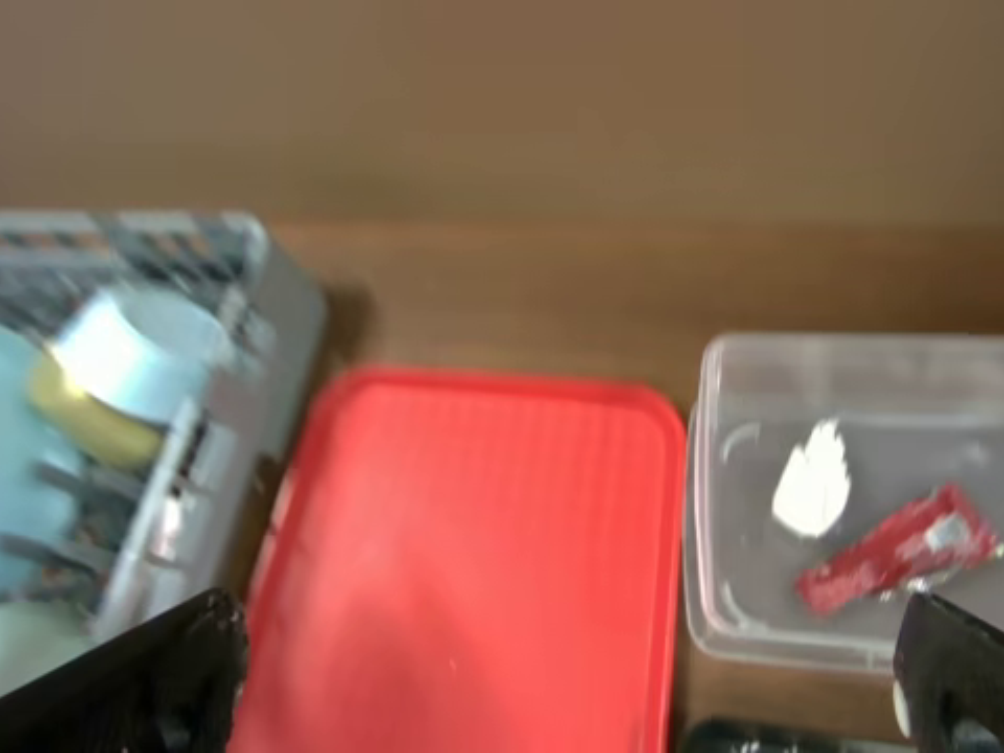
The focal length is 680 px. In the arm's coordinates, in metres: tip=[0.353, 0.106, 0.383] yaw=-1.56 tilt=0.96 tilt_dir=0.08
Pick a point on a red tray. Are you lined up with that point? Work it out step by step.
Red tray: pixel (463, 620)
Going straight down, the gripper lands at: (629, 734)
Error right in the image ≈ -0.112 m
Error up in the image ≈ 0.070 m
Image right, in the arm's axes = (cos(yaw), sin(yaw)) = (cos(-1.56), sin(-1.56)) = (0.011, -1.000)
Image up, in the arm's axes = (-sin(yaw), cos(yaw)) = (1.000, 0.011)
Move = error right × image right + error up × image up = -0.112 × (0.011, -1.000) + 0.070 × (1.000, 0.011) = (0.069, 0.113) m
New position = tip + move = (0.353, 0.106) + (0.069, 0.113) = (0.422, 0.219) m
Distance to move = √(0.069² + 0.113²) = 0.132 m
Lined up (within 0.02 m)? 0.132 ≥ 0.02, so no
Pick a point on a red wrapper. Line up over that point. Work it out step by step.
Red wrapper: pixel (933, 536)
Going straight down, the gripper lands at: (629, 734)
Error right in the image ≈ 0.204 m
Error up in the image ≈ 0.115 m
Image right, in the arm's axes = (cos(yaw), sin(yaw)) = (cos(-1.56), sin(-1.56)) = (0.011, -1.000)
Image up, in the arm's axes = (-sin(yaw), cos(yaw)) = (1.000, 0.011)
Move = error right × image right + error up × image up = 0.204 × (0.011, -1.000) + 0.115 × (1.000, 0.011) = (0.117, -0.203) m
New position = tip + move = (0.353, 0.106) + (0.117, -0.203) = (0.470, -0.097) m
Distance to move = √(0.117² + (-0.203)²) = 0.234 m
Lined up before the move (within 0.02 m)? 0.234 ≥ 0.02, so no
